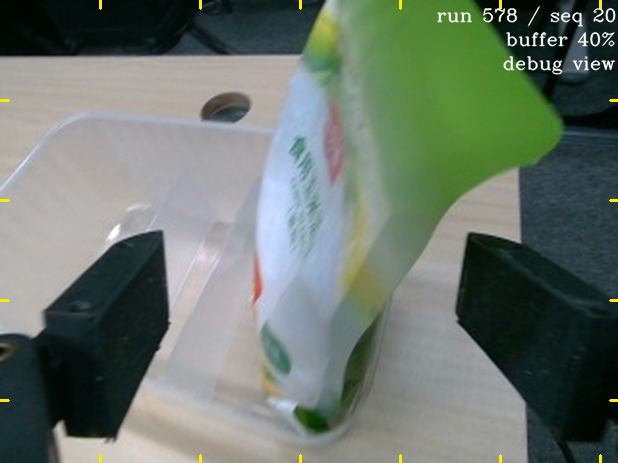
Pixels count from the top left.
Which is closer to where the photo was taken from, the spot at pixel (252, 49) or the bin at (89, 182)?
the bin at (89, 182)
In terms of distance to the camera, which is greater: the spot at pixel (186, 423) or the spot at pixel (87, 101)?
the spot at pixel (87, 101)
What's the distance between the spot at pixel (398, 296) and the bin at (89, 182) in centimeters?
approx. 23.3 cm
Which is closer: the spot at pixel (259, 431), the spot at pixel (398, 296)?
the spot at pixel (259, 431)
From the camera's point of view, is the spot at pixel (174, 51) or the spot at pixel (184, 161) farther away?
the spot at pixel (174, 51)
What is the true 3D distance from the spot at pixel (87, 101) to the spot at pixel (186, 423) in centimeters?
approx. 36.6 cm
